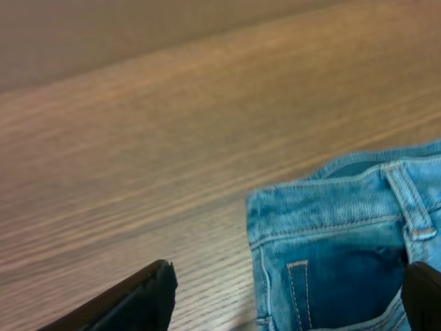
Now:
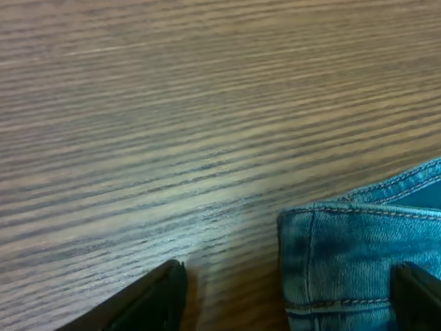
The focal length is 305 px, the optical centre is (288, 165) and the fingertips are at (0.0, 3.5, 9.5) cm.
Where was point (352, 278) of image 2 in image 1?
[277, 222]
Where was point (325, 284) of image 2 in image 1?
[263, 228]
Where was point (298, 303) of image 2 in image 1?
[253, 241]
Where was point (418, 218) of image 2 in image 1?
[309, 187]
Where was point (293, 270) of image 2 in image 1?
[251, 225]
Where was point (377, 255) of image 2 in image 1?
[289, 210]
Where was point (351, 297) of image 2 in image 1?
[276, 232]
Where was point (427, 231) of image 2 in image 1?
[314, 193]
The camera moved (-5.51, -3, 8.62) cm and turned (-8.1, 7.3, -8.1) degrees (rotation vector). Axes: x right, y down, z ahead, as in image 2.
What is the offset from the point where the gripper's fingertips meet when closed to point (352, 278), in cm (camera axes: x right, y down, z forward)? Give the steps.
Match in image 1: (277, 222)
Lens distortion: small
Corrected for the turn = (277, 222) rotated by (8.1, -7.3, 8.1) degrees = (233, 174)
Parallax in x = 233 - 352 = -119 px
Pixels from centre = 233 - 288 = -55 px
Depth = (focal length · move right - pixels from centre · move ahead) / parallax = (305 · (-5.51) - (-55) · 8.62) / (-119) = (-1680.55 - (-474.1)) / (-119) = -1206.45 / (-119) = 10.1 cm
Right of the camera = (x - centre x) · depth / focal length = (352 - 288) · 10.1 / 305 = 2.1 cm
Down from the camera = (y - centre y) · depth / focal length = (278 - 165) · 10.1 / 305 = 3.7 cm
From the fingertips = (right, down, depth) - fingertips = (2.1, 3.7, 10.1) - (0.0, 3.5, 9.5) = (2.1, 0.2, 0.6) cm
Between the fingers? maybe
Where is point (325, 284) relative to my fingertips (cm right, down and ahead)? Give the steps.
Match in image 1: (263, 228)
Lens distortion: small
Corrected for the turn = (263, 228) rotated by (8.1, -7.3, 8.1) degrees = (218, 178)
Parallax in x = 218 - 325 = -107 px
Pixels from centre = 218 - 288 = -70 px
Depth = (focal length · move right - pixels from centre · move ahead) / parallax = (305 · (-5.51) - (-70) · 8.62) / (-107) = (-1680.55 - (-603.4)) / (-107) = -1077.15 / (-107) = 10.1 cm
Right of the camera = (x - centre x) · depth / focal length = (325 - 288) · 10.1 / 305 = 1.2 cm
Down from the camera = (y - centre y) · depth / focal length = (284 - 165) · 10.1 / 305 = 3.9 cm
From the fingertips = (right, down, depth) - fingertips = (1.2, 3.9, 10.1) - (0.0, 3.5, 9.5) = (1.2, 0.4, 0.6) cm
Between the fingers? yes
